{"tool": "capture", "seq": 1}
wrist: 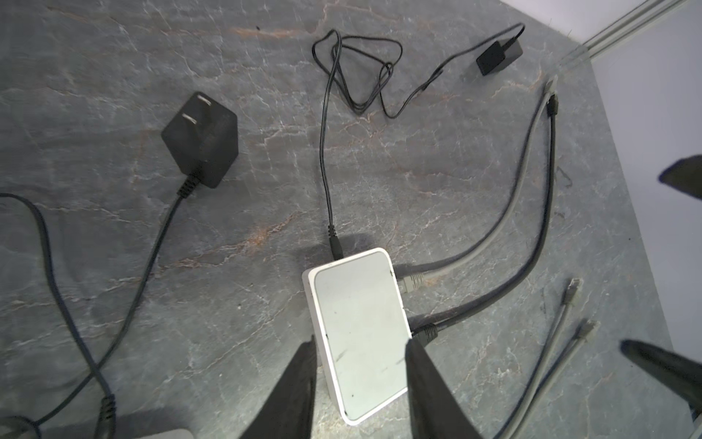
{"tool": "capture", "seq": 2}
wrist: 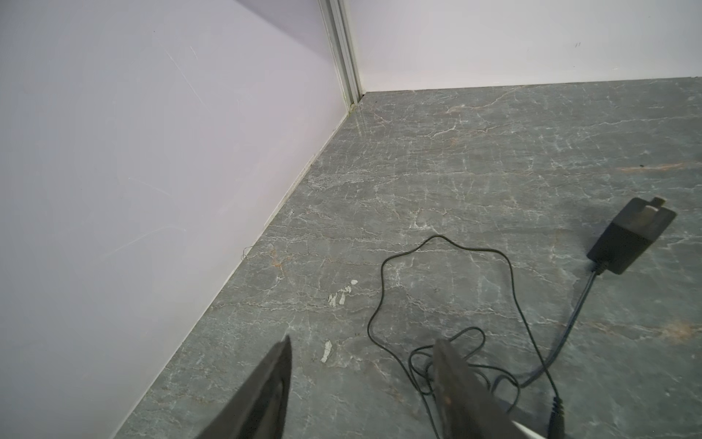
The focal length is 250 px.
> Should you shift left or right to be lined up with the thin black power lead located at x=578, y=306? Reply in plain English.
Going by the photo, right.
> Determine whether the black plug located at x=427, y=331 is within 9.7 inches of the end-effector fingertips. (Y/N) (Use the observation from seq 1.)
Y
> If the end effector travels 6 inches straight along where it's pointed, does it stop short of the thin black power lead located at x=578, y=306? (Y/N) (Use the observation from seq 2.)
N
